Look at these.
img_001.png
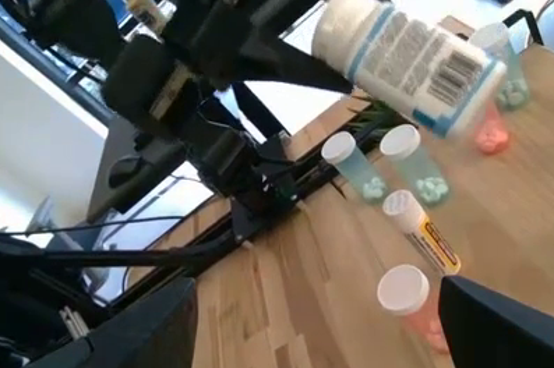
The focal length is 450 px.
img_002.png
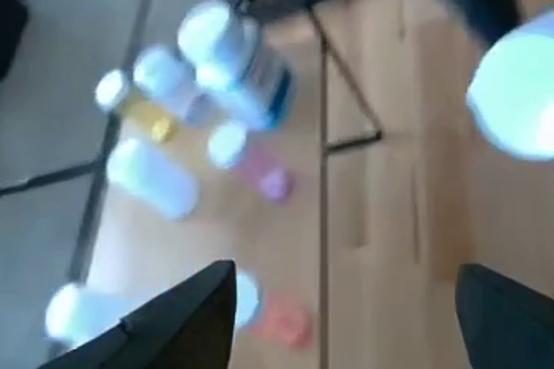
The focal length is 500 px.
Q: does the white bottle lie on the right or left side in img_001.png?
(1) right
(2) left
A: (1) right
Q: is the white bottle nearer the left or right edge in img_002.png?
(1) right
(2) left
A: (2) left
